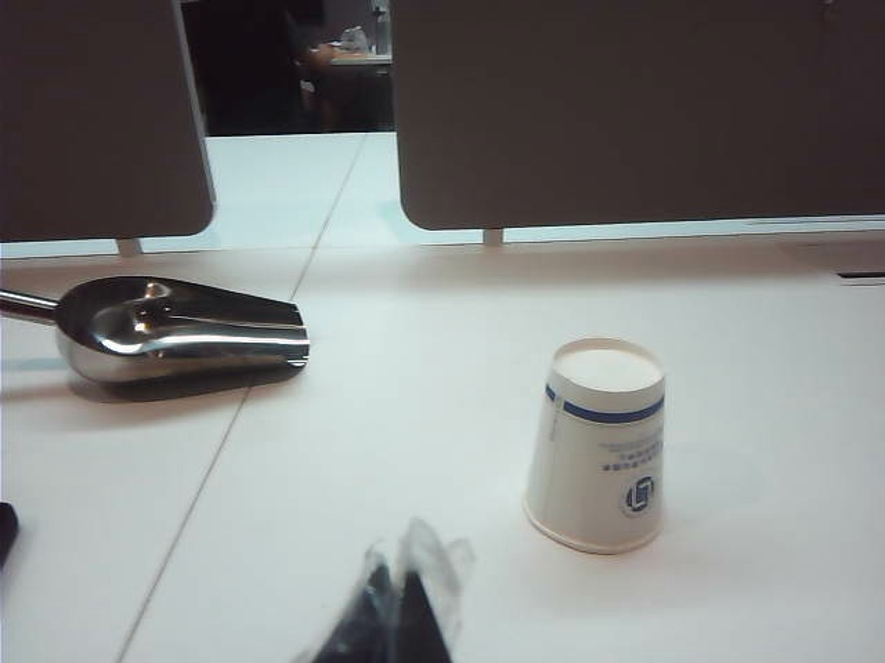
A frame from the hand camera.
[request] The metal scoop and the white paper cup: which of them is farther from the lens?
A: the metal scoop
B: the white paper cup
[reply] A
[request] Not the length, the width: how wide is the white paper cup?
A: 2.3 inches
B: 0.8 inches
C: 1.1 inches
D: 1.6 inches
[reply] A
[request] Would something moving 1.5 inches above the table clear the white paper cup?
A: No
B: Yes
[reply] A
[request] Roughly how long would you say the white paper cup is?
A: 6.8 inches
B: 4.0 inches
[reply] B
